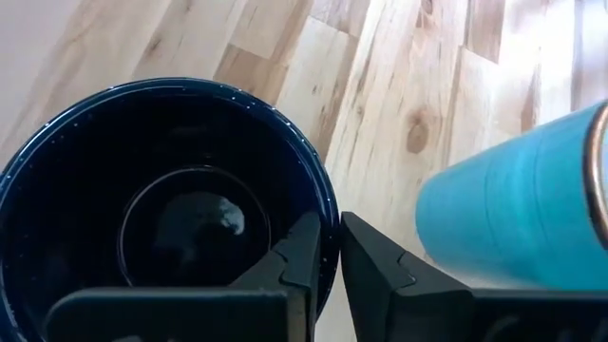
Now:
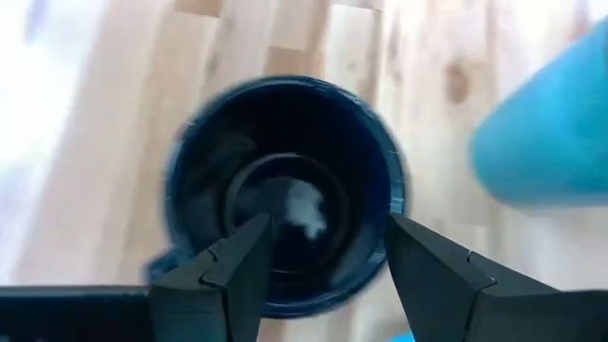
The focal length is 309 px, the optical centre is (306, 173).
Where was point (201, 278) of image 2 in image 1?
on the gripper
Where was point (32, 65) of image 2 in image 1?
out of view
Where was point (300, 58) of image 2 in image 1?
[262, 66]
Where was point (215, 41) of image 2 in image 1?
[164, 20]
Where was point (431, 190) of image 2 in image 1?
hidden
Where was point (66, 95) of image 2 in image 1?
out of view
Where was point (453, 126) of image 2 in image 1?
[406, 176]
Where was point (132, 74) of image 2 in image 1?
[40, 30]
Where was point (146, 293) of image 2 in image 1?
on the gripper
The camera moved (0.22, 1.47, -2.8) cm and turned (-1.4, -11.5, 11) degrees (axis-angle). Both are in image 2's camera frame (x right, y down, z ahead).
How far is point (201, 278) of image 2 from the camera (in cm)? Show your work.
Match in image 1: it moves with the camera, so can't triangulate
Depth by eye ≈ 6.1 cm
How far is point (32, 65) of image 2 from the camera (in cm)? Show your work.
Match in image 1: out of view, so can't triangulate
Depth by eye ≈ 22.5 cm
